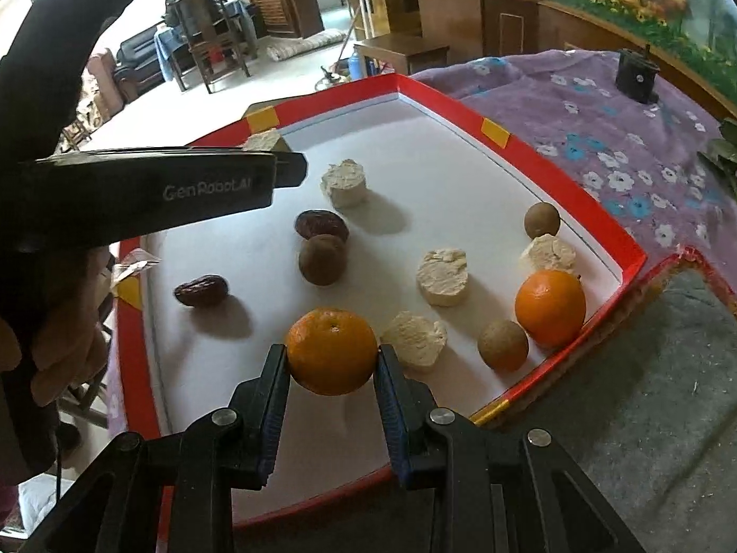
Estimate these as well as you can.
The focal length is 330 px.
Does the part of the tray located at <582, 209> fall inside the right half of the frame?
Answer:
yes
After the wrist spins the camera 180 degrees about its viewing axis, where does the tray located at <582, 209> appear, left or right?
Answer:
left
